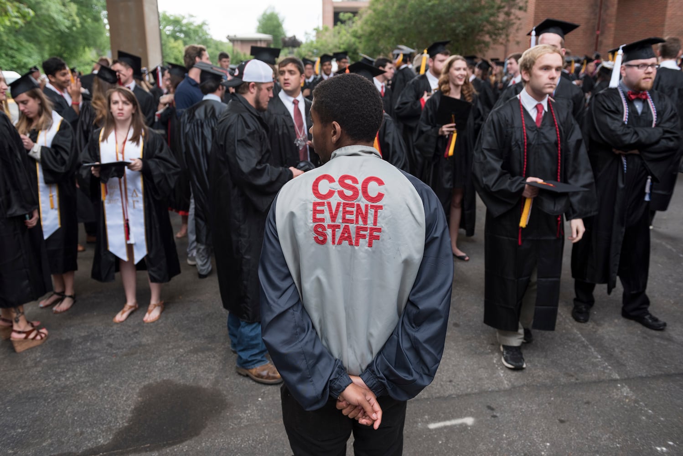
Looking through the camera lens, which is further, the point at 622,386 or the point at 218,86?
the point at 218,86

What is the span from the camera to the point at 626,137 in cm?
389

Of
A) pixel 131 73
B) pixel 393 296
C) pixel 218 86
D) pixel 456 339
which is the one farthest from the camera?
pixel 131 73

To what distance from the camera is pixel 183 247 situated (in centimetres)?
654

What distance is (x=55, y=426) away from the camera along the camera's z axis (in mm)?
3088

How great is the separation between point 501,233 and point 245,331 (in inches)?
73.6

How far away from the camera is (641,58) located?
3904 millimetres

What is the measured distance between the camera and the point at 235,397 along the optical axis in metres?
3.38

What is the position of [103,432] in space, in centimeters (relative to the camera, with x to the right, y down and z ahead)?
(-136, 117, 303)

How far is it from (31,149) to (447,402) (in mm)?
3747

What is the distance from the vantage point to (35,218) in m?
3.98

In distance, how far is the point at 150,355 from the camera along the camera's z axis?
3.93m

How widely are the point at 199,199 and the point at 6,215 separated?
5.80ft

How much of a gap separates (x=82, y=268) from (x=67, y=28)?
3021 cm

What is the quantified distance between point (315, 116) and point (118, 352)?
9.97 feet

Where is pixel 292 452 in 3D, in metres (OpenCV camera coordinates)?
(-0.27, 1.21, 2.86)

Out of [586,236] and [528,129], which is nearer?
[528,129]

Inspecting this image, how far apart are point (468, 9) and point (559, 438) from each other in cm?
2221

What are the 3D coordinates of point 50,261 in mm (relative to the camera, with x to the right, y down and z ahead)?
(-2525, 287, 4586)

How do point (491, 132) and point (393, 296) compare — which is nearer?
point (393, 296)

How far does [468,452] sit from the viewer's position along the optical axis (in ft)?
9.29

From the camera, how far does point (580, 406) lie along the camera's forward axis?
3.21 metres

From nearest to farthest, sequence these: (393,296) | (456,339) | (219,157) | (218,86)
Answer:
(393,296)
(219,157)
(456,339)
(218,86)
